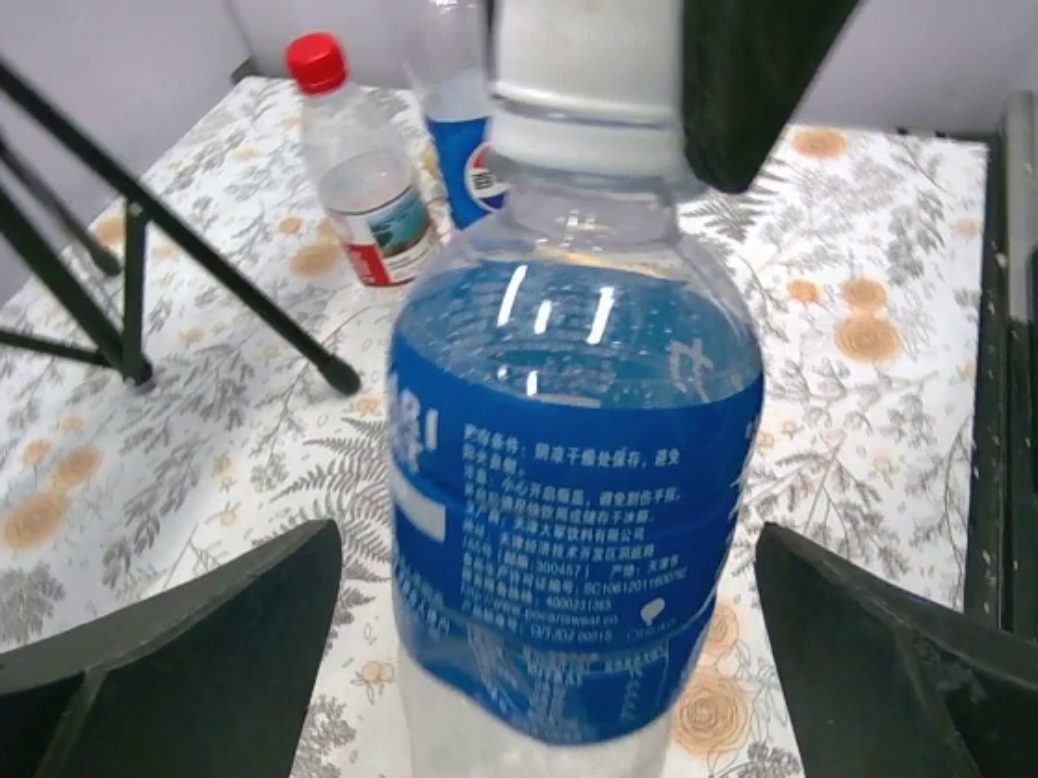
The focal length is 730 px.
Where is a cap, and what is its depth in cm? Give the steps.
Location: (316, 64)
Edges: (289, 72), (342, 54)
Apparent size = sqrt((342 - 289)^2 + (72 - 54)^2) = 56 px
True size ≈ 3.0 cm
Depth = focal length * true size / apparent size = 730 * 3.0 / 56 = 39.1 cm
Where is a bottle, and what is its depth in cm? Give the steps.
Location: (353, 153)
Edges: (310, 179), (400, 139)
Apparent size = sqrt((400 - 310)^2 + (179 - 139)^2) = 98 px
True size ≈ 5.9 cm
Depth = focal length * true size / apparent size = 730 * 5.9 / 98 = 43.9 cm
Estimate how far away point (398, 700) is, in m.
0.356
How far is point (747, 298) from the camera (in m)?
0.491
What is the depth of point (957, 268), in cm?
48.8
